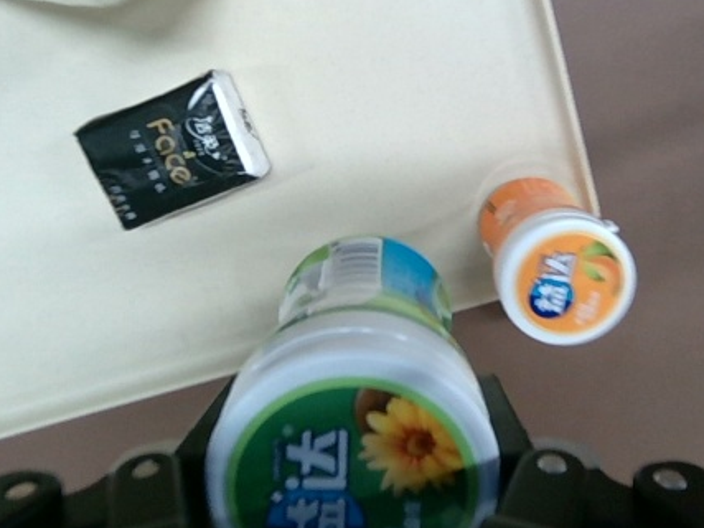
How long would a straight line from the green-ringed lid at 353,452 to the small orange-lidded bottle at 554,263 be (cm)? approx 15.4 cm
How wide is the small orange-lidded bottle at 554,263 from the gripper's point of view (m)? My estimate is 0.052 m.
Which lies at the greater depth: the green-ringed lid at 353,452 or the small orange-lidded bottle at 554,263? The small orange-lidded bottle lies farther out.
